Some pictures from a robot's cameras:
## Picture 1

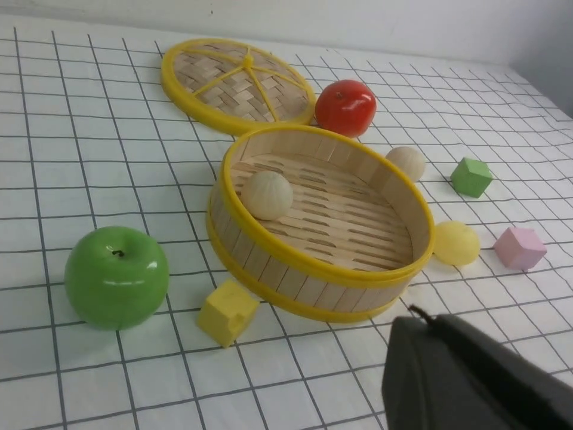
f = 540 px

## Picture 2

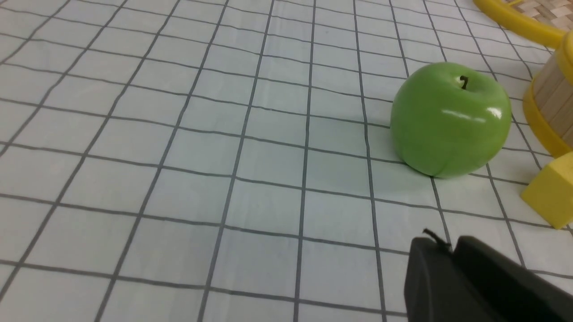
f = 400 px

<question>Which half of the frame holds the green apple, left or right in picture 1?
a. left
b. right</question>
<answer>a.</answer>
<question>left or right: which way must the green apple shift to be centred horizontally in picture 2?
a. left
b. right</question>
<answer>a.</answer>
